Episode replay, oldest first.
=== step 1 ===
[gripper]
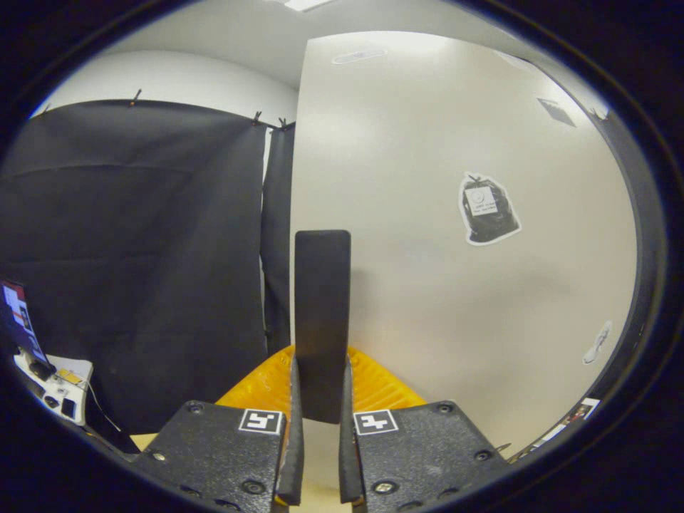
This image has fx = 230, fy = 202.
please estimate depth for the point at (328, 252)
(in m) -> 0.125 metres
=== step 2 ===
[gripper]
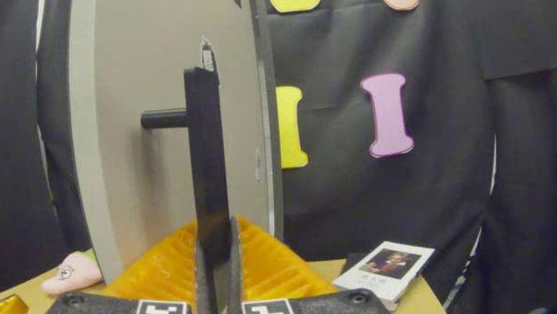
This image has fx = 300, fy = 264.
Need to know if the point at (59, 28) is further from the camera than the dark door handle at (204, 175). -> yes
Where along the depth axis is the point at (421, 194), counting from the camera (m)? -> 0.866 metres
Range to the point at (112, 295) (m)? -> 0.073 metres
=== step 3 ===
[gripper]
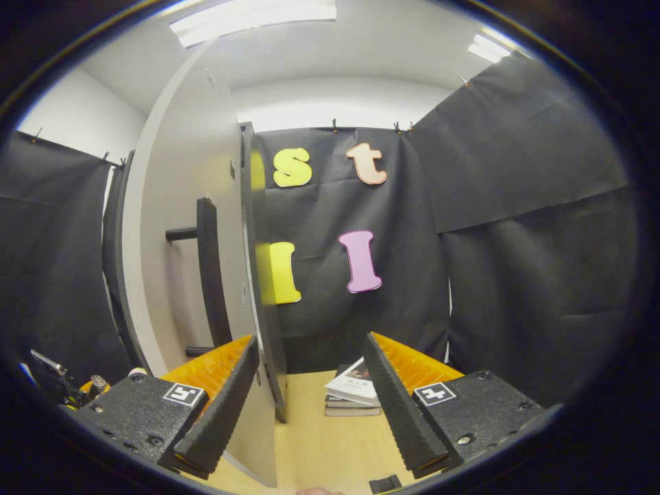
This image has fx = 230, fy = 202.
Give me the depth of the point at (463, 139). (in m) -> 0.681 metres
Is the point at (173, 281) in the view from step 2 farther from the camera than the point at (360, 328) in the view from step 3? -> no
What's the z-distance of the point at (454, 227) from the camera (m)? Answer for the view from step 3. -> 0.832 metres
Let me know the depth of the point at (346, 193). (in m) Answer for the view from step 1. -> 0.161 metres
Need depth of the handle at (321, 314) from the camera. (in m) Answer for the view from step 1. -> 0.125 metres
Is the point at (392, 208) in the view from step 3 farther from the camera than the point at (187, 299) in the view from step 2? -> yes
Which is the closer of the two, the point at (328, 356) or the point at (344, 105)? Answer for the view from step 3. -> the point at (328, 356)
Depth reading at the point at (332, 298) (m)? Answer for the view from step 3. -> 0.868 metres
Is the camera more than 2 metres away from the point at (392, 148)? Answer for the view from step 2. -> no
